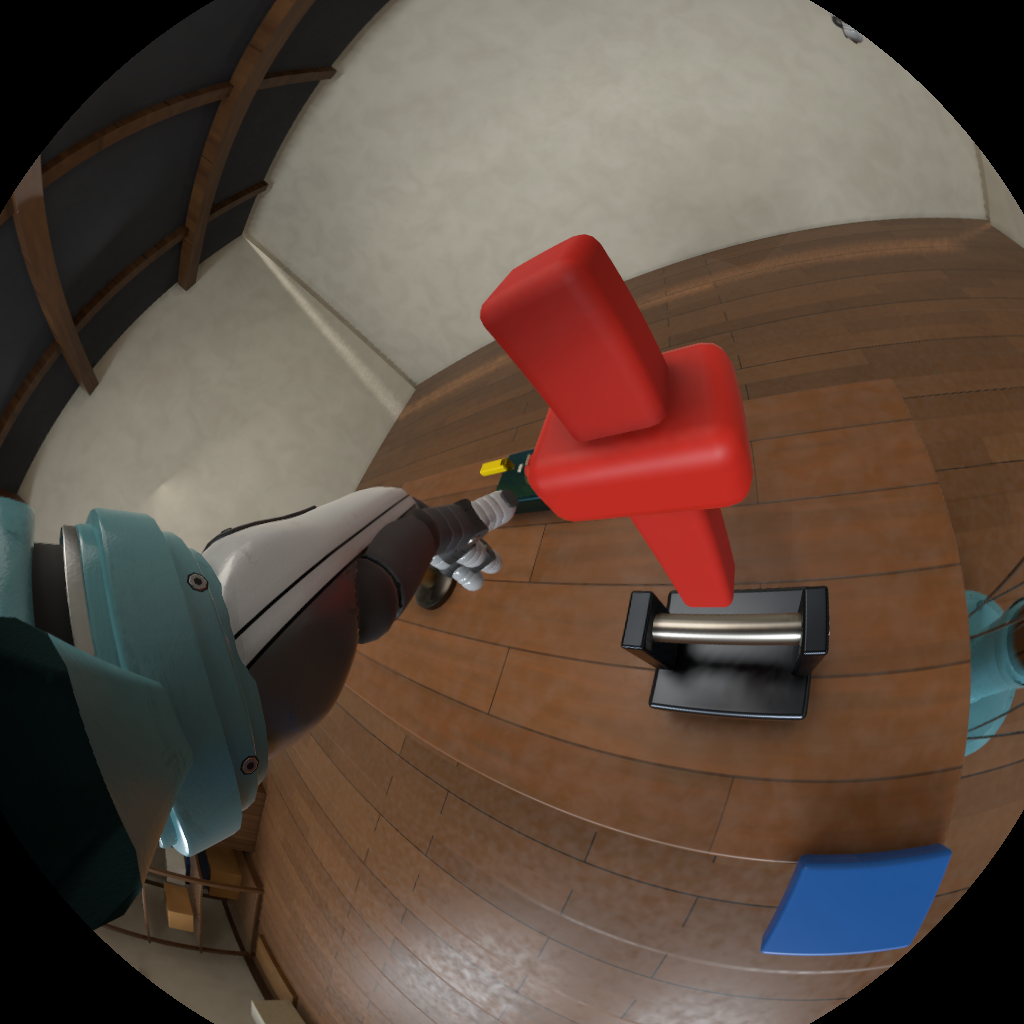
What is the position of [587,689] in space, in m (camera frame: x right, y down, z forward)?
(0.122, 0.286, 0.519)

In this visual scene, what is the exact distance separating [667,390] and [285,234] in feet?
19.099

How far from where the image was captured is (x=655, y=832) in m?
0.318

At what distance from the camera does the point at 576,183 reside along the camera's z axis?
2.273 meters

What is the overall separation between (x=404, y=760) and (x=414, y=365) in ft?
16.906

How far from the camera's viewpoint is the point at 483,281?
355.4 cm

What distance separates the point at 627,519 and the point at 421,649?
57.0 cm

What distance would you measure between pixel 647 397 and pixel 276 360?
510.4cm

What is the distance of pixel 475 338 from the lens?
4.363 m

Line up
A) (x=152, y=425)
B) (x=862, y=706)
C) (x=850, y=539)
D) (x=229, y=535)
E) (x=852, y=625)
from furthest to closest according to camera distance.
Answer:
(x=152, y=425) → (x=850, y=539) → (x=852, y=625) → (x=862, y=706) → (x=229, y=535)

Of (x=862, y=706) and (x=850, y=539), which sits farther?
(x=850, y=539)

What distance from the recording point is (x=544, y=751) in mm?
495

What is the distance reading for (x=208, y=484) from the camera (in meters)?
3.006

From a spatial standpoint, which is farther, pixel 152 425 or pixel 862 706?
pixel 152 425

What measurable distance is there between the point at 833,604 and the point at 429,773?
6.053 feet

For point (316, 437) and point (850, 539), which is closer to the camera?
point (850, 539)

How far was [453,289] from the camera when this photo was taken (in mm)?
3739

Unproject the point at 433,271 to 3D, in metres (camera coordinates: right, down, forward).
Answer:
(-0.944, -2.892, 3.551)

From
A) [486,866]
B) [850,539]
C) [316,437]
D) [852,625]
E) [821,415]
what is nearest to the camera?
[852,625]

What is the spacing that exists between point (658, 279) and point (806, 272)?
144.5 cm

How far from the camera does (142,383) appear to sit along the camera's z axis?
2.290 metres

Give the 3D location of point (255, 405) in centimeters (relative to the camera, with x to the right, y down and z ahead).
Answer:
(-315.0, -130.8, 346.3)

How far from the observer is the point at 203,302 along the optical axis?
2763 millimetres
